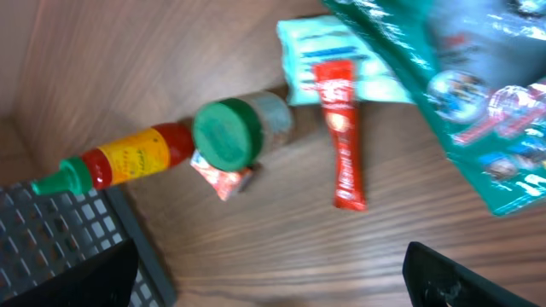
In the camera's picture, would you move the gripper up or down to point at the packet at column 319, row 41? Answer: up
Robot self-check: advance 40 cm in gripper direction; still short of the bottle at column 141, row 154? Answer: no
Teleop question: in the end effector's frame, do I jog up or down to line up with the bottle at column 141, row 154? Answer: down
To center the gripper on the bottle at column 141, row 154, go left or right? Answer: left
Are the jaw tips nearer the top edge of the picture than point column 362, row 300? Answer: yes
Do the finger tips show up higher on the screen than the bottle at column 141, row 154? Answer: no
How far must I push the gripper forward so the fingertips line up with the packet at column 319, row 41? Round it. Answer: ~18 cm
